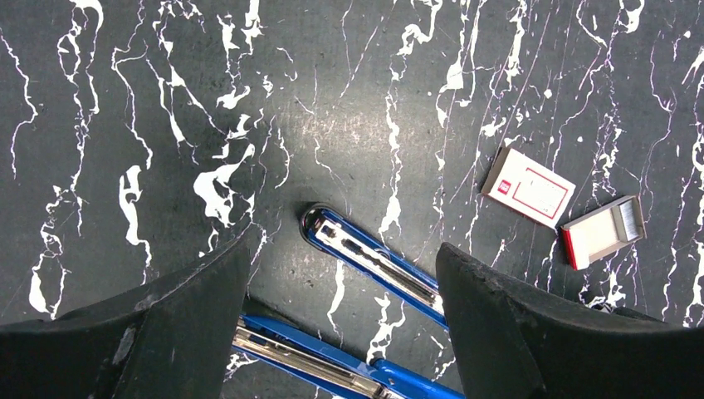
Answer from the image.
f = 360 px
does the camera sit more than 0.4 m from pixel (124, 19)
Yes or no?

No.

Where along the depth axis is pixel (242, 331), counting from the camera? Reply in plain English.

Roughly 0.234 m from the viewpoint.

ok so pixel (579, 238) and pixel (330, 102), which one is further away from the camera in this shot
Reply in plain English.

I think pixel (579, 238).

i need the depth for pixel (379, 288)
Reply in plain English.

It's roughly 0.277 m from the lens.

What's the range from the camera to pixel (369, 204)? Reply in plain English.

Roughly 0.264 m from the viewpoint.

